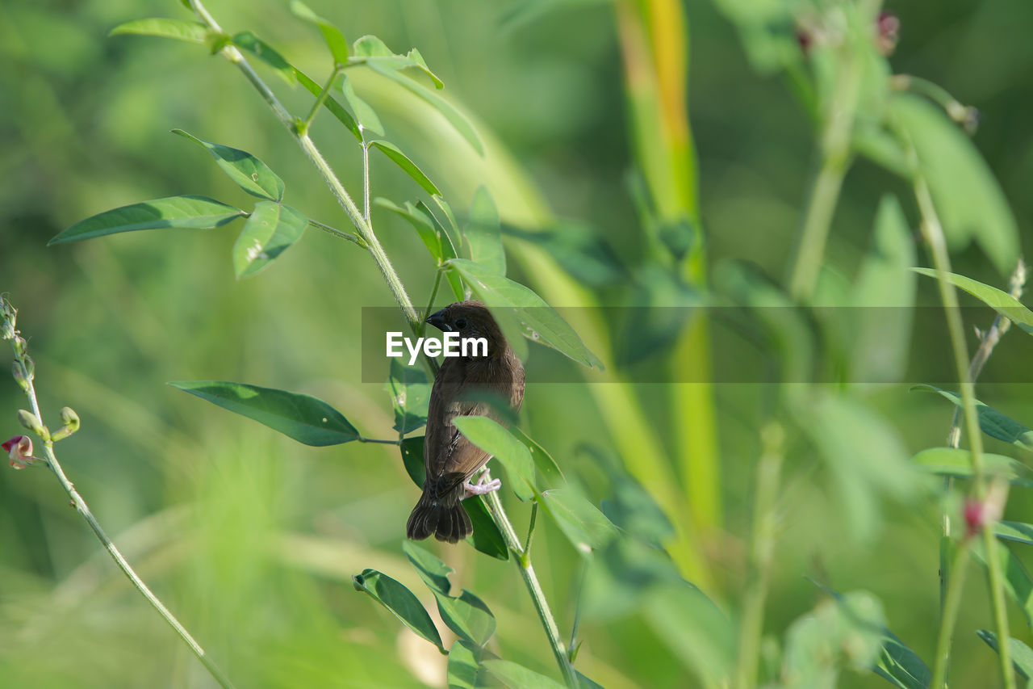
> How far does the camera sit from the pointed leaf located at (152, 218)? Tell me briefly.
It's roughly 482 mm from the lens.
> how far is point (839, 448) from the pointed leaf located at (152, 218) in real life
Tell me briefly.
About 302 mm.
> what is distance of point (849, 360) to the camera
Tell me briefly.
Its depth is about 429 mm.
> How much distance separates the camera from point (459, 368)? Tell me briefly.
Approximately 567 mm.
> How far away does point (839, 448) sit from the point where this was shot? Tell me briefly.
Looks like 372 mm.
